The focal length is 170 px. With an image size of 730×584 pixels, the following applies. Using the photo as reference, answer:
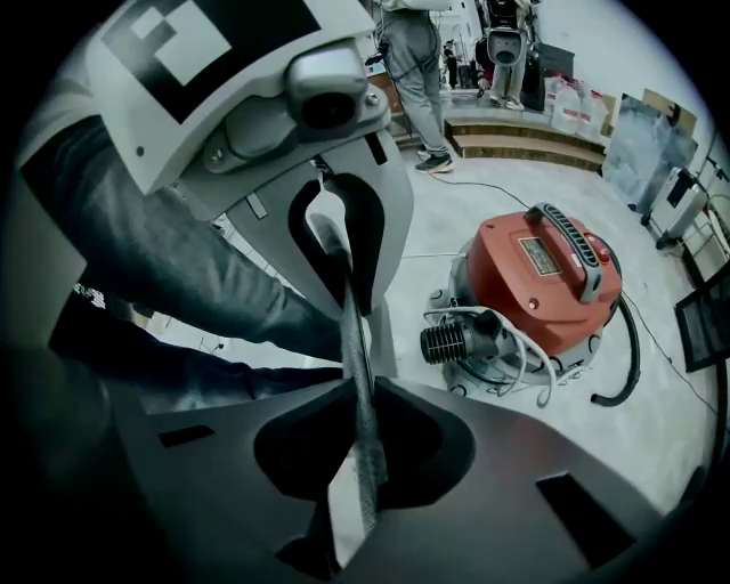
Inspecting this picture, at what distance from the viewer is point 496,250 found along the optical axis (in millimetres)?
182

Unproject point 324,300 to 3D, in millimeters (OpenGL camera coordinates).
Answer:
(-32, -4, -122)

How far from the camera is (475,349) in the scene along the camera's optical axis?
183mm

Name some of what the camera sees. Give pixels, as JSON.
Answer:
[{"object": "standing person", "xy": [416, 69]}, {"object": "thin sheet", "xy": [355, 375]}, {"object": "red vacuum cleaner", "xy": [548, 278]}]

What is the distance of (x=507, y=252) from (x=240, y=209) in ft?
0.89

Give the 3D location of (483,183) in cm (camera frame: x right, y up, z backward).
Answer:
(73.7, 72.0, -87.2)

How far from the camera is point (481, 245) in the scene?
0.20 m

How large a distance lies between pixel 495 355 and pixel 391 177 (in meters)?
0.23

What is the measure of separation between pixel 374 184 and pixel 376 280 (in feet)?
0.21

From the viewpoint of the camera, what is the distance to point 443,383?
0.51 m

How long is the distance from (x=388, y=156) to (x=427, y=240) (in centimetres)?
76.4

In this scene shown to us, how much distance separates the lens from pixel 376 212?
0.11 m

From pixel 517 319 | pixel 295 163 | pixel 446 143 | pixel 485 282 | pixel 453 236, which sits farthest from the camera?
pixel 446 143

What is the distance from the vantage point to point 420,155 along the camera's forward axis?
1.24m

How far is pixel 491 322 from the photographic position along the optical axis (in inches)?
6.61

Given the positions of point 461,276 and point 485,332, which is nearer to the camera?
point 485,332

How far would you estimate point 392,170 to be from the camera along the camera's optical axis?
0.10 meters

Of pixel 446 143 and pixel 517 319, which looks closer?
pixel 517 319
